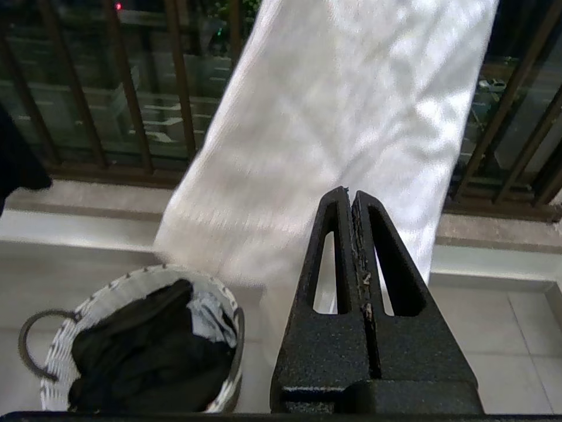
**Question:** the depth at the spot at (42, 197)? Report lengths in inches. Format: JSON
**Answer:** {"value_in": 43.2}

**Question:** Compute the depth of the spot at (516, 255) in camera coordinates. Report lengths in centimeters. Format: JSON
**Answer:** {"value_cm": 111.0}

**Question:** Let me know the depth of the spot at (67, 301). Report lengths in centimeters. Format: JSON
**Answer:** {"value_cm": 117.9}

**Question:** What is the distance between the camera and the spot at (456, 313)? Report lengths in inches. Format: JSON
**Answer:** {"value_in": 45.6}

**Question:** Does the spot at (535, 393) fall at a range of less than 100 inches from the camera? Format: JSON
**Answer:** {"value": true}

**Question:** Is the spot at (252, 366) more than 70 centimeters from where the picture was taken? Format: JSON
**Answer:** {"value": true}

